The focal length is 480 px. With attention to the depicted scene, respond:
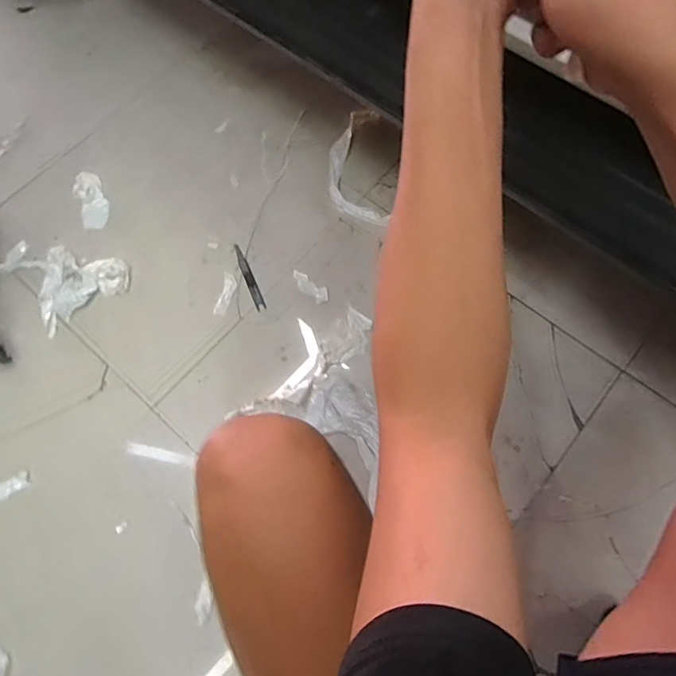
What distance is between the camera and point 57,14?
1275 millimetres

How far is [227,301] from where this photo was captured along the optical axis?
0.949 meters

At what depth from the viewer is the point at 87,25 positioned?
1246mm

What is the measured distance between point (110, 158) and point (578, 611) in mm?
1247

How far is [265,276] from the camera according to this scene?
96.6 centimetres

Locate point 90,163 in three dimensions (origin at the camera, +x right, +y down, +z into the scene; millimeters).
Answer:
(-559, -394, 1087)

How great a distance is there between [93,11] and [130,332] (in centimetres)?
94.1

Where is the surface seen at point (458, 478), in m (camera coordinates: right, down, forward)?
(0.063, 0.073, 0.251)

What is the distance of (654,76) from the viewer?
0.744ft

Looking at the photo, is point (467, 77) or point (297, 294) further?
point (297, 294)

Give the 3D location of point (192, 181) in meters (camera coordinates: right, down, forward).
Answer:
(-0.320, -0.345, 1.062)

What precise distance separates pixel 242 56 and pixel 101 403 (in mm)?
877

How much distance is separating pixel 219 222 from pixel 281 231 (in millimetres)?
139

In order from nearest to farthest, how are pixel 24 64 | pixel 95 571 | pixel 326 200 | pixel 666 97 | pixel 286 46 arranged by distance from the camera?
1. pixel 666 97
2. pixel 286 46
3. pixel 95 571
4. pixel 326 200
5. pixel 24 64

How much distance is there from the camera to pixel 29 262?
998 mm

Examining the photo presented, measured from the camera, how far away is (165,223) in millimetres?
1030

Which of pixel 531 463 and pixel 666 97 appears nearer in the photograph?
pixel 666 97

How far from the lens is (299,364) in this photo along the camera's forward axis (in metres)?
0.902

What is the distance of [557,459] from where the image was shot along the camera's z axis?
32.08 inches

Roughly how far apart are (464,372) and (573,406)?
659 mm

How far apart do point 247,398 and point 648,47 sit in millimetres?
763

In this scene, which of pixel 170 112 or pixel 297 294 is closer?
pixel 297 294

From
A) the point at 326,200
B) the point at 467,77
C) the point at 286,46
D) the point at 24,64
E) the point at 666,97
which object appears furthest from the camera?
the point at 24,64
